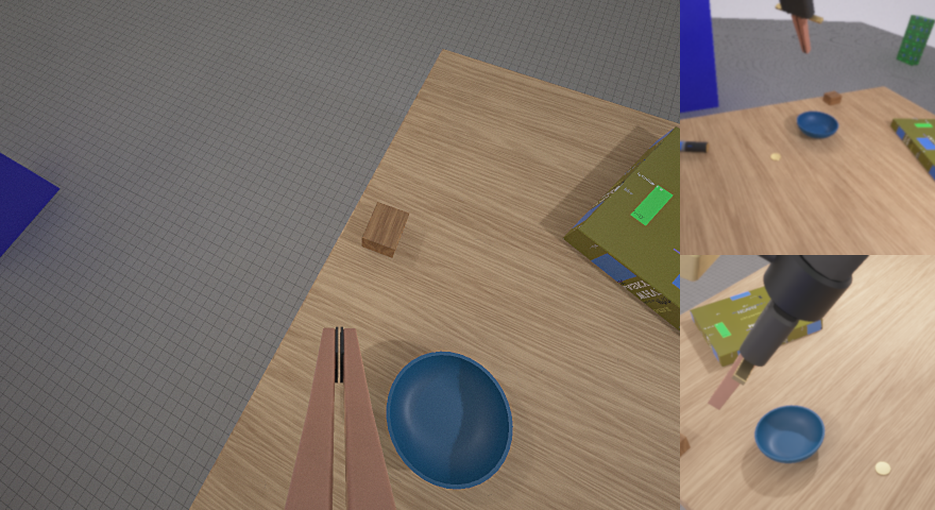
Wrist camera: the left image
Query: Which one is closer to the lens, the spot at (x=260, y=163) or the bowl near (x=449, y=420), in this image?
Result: The bowl near (x=449, y=420)
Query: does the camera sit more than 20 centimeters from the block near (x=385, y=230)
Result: Yes
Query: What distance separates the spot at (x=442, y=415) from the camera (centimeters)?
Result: About 28.5 centimeters
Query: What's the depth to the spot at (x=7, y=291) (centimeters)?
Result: About 103.2 centimeters
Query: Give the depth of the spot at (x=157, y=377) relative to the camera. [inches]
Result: About 36.4 inches
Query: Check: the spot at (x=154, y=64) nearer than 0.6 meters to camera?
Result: No
